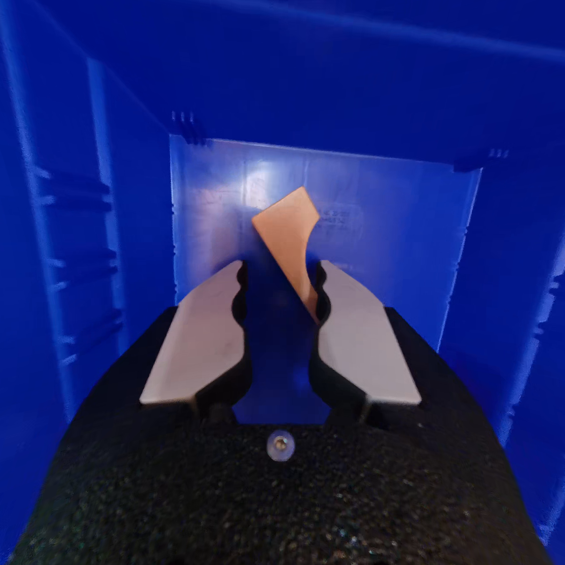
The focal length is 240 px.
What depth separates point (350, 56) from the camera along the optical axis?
0.229ft

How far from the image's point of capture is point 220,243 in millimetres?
141

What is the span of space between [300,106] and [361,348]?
9.7 cm

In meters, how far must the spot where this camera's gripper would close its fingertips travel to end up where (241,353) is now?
0.078

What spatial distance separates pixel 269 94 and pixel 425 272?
0.139 metres

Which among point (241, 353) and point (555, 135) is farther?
point (555, 135)

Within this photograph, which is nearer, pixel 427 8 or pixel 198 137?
pixel 427 8

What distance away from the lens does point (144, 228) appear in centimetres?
10.6

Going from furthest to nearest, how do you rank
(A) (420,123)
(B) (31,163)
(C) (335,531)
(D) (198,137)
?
1. (D) (198,137)
2. (A) (420,123)
3. (B) (31,163)
4. (C) (335,531)

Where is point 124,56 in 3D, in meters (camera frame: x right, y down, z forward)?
(-0.050, -0.071, 0.075)

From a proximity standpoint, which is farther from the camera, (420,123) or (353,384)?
(420,123)

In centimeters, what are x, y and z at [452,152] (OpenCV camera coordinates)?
(9.1, -7.0, 12.8)

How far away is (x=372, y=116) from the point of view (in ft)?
0.327

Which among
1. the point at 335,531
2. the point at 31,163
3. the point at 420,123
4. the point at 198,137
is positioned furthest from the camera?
the point at 198,137

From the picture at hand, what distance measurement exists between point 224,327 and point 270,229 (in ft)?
0.175

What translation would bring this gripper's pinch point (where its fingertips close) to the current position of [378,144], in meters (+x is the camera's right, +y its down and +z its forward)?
(0.051, -0.062, -0.019)

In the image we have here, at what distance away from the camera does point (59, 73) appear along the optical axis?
0.063 meters

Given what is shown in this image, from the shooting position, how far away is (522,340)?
124 mm

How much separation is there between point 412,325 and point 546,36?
145 millimetres

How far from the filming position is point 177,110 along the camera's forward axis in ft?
0.341

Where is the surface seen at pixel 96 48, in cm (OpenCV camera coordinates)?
(-5.6, -7.1, 7.2)

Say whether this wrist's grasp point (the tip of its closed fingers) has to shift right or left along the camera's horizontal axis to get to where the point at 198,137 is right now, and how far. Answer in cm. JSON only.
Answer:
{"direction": "left", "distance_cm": 4.3}

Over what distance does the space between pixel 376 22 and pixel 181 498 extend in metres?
0.114

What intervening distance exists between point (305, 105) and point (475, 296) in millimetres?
148

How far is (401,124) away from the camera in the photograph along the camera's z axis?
10.4 cm

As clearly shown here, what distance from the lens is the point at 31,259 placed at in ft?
0.198

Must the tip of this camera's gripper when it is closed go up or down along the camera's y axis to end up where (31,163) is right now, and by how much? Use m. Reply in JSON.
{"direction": "up", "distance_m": 0.019}
